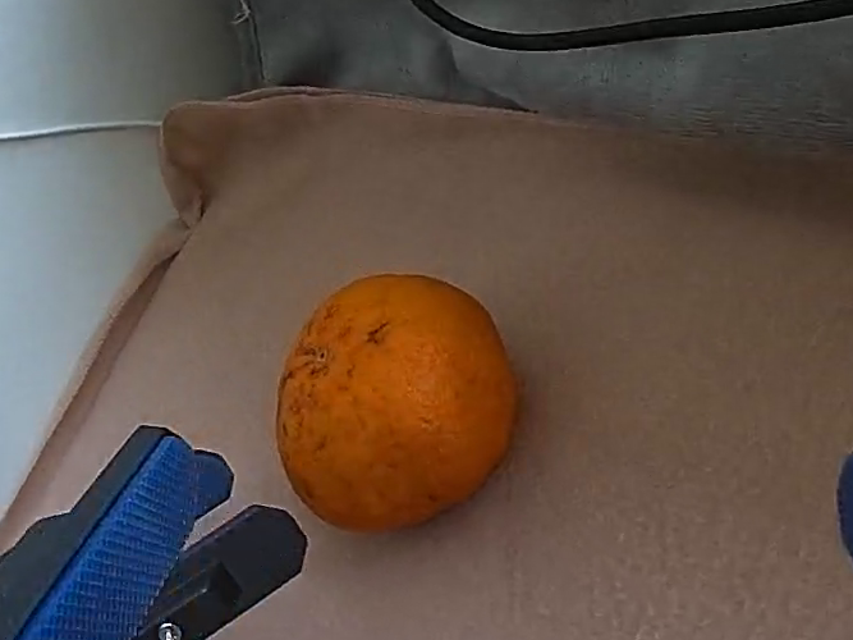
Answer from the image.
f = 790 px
What distance is the orange at (395, 388) from the camera at?
19.1 cm

Determine the physical width of the orange at (395, 388).
6.5 cm

